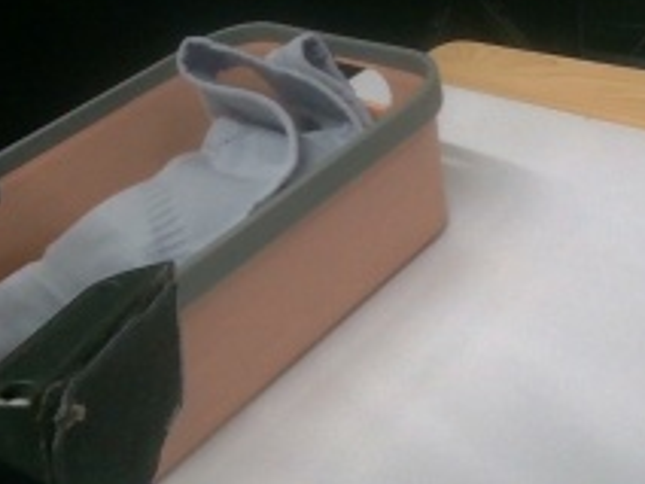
3D dist the sock @ x=168, y=202 to pixel x=631, y=165: 24.6cm
nearest pick (the sock @ x=168, y=202, pixel x=482, y=114): The sock @ x=168, y=202
camera range to pixel x=71, y=232: 34.3cm
deeper of pixel x=597, y=260 and pixel x=74, y=193: Pixel x=74, y=193
pixel x=174, y=235 depth value: 31.6cm
pixel x=631, y=165 camera distance: 35.3cm
depth at pixel x=415, y=284: 33.2cm
